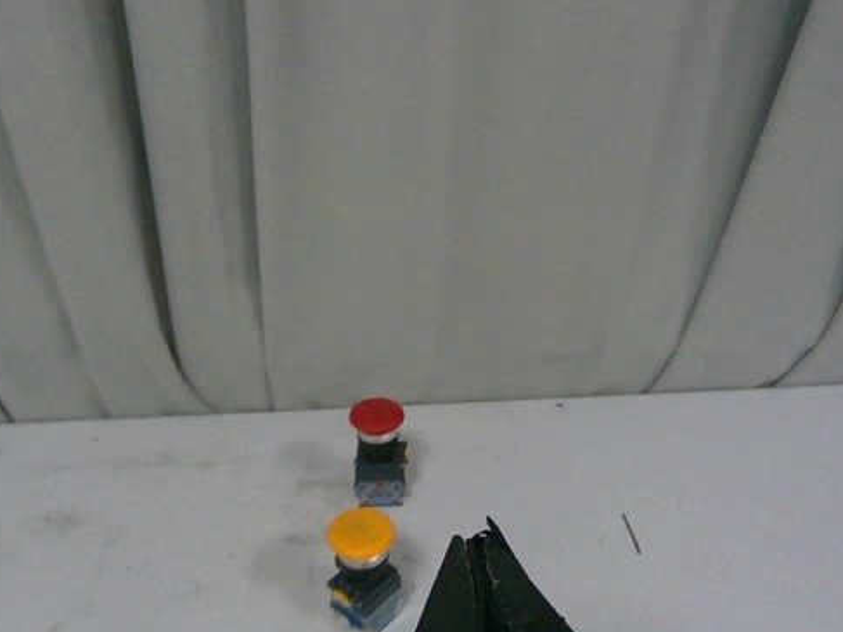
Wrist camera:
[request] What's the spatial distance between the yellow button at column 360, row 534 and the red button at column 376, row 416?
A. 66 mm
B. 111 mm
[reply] B.
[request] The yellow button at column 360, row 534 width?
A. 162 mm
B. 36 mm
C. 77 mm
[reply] B.
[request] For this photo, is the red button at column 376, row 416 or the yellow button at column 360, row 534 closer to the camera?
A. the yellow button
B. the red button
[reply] A.
